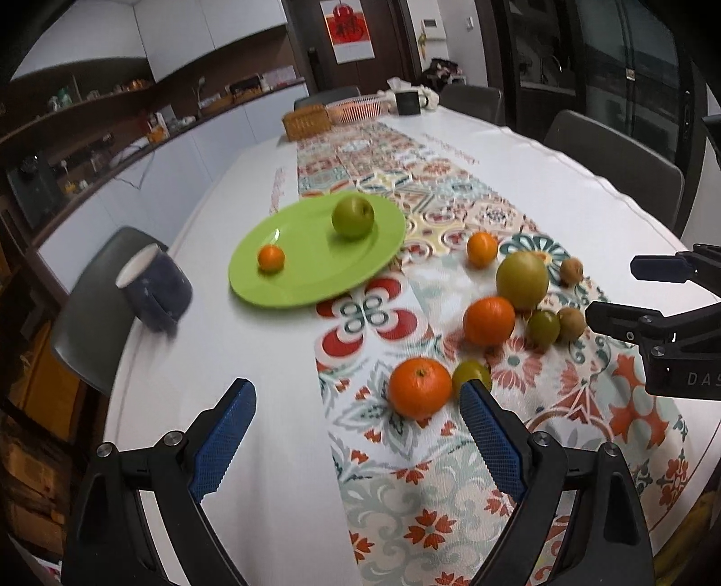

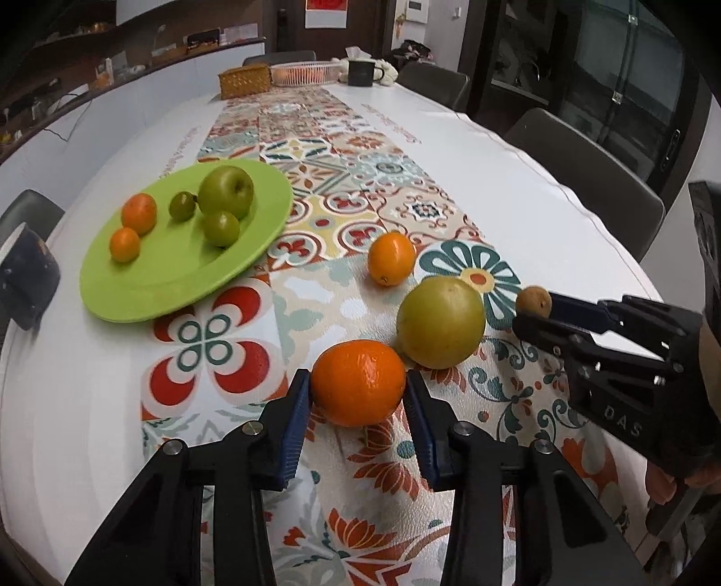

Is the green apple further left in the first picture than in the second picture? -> no
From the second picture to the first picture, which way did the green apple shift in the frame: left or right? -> right
